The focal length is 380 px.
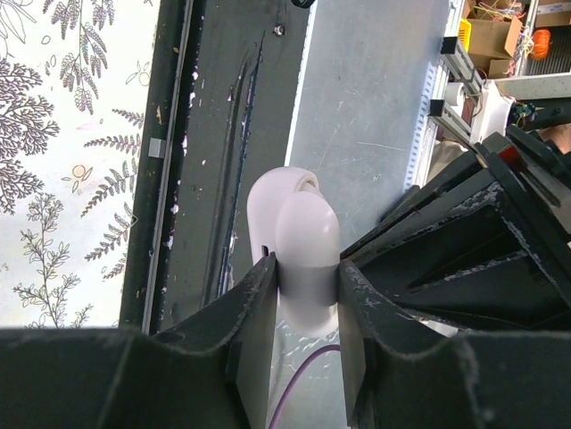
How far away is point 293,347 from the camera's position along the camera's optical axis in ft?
1.561

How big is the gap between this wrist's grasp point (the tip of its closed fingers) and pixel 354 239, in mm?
410

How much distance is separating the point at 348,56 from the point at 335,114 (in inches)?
2.68

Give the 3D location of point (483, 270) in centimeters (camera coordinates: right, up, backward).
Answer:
(7.1, -2.0, -13.2)

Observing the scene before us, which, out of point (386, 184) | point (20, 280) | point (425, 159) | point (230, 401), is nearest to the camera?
point (230, 401)

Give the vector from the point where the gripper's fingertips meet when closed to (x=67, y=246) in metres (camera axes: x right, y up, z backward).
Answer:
(-0.142, 0.001, -0.094)

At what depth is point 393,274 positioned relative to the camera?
5.84 inches

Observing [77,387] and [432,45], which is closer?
[77,387]

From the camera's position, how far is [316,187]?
0.148 meters

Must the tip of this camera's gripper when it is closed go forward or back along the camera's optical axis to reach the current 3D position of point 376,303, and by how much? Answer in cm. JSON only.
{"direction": "back", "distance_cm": 5.2}

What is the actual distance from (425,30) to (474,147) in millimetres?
534

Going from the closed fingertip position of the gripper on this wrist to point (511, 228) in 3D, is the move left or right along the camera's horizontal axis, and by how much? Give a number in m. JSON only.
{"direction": "right", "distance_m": 0.060}

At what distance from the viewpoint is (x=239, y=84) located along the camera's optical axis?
1.053 ft

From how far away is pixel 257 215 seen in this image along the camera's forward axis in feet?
0.482

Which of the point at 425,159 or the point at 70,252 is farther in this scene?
the point at 425,159

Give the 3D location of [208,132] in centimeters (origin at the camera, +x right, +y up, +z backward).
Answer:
(-6.0, 6.4, -30.8)

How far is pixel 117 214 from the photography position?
0.264m

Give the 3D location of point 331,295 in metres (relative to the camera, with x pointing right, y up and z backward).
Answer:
(0.017, -0.029, -0.136)

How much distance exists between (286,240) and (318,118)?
1.022 feet

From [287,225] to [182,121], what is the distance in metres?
0.193

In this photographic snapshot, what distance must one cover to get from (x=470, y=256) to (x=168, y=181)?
0.744 feet

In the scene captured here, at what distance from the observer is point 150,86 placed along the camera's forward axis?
0.266 m

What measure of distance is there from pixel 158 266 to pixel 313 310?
19.8 centimetres

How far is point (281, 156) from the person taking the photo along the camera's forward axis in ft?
1.243

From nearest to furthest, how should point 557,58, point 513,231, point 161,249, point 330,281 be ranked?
point 513,231, point 330,281, point 161,249, point 557,58

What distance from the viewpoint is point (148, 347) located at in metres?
0.039
